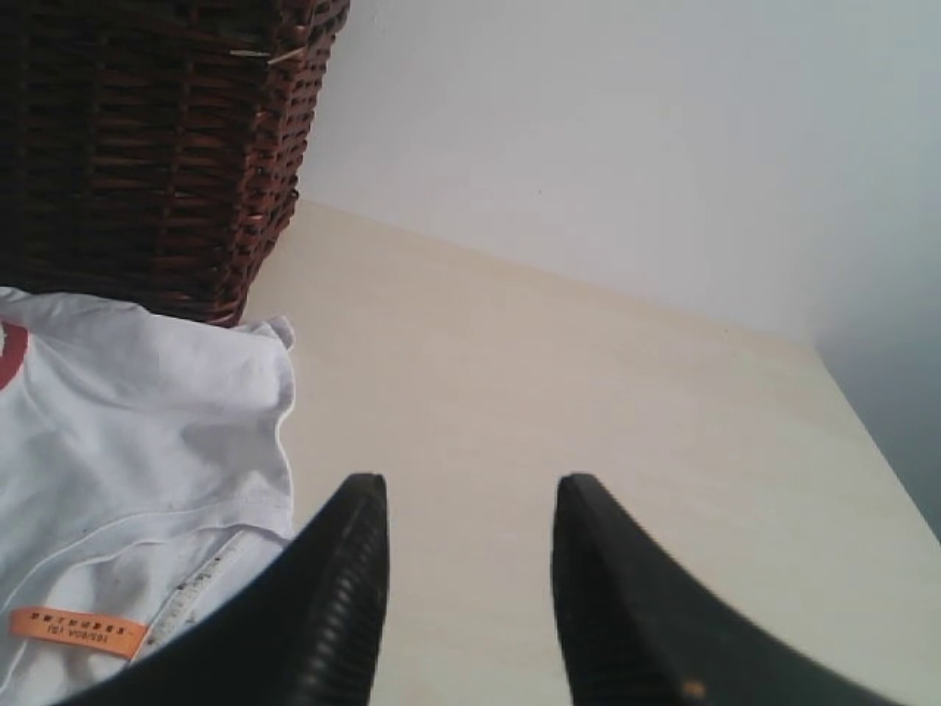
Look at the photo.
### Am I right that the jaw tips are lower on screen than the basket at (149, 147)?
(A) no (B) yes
(B) yes

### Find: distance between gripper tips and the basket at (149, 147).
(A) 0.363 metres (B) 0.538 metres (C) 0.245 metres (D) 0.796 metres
(A) 0.363 metres

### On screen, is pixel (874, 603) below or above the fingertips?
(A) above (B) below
(B) below

